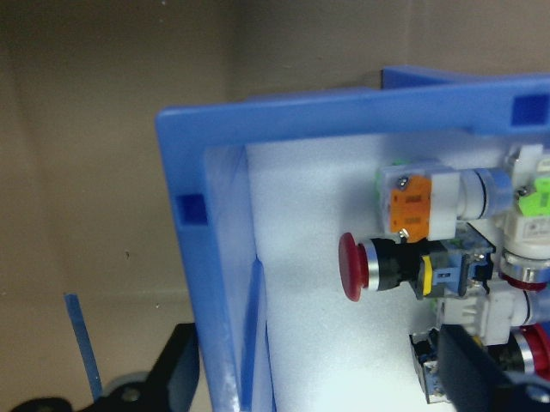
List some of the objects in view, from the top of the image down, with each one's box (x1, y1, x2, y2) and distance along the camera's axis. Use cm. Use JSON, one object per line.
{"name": "blue plastic bin", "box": [156, 66, 550, 411], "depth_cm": 11.2}
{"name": "blue tape strip", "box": [64, 294, 102, 401], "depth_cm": 29.4}

